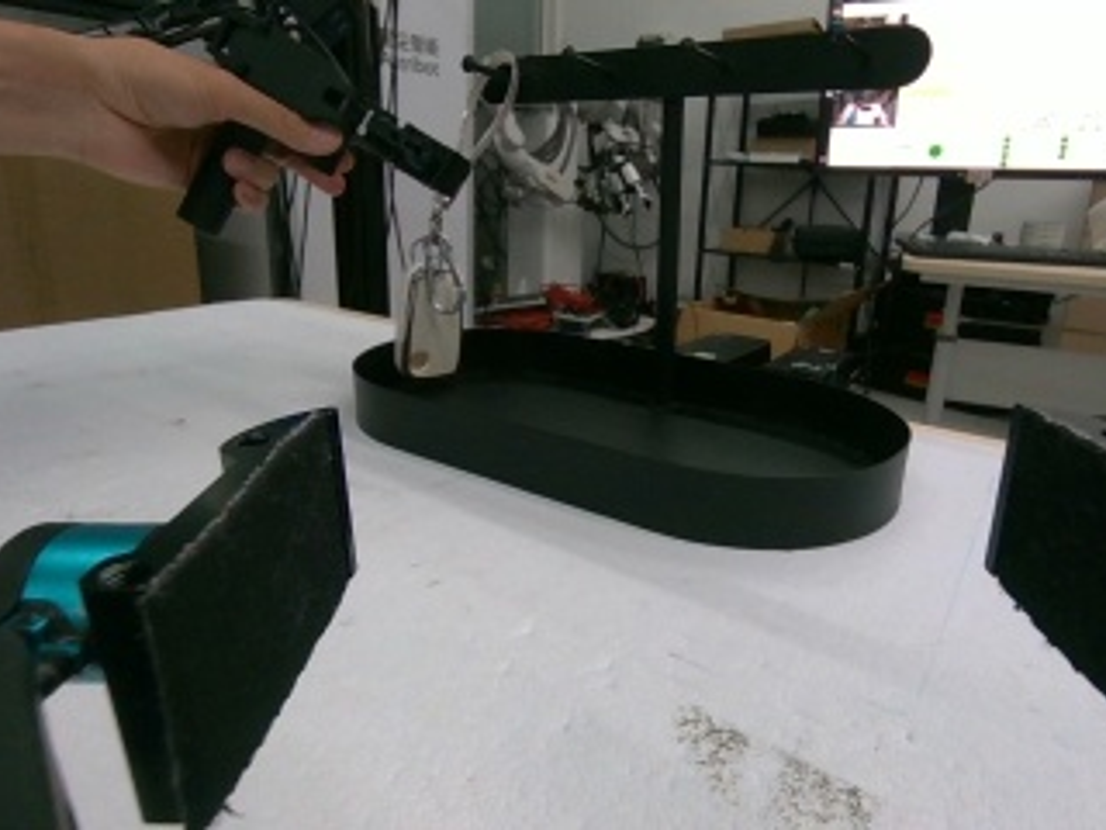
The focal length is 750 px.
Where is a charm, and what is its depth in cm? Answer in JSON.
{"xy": [430, 326], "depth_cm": 43.2}
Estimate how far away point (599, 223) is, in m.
3.31
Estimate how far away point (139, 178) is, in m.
0.38
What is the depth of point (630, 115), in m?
2.87
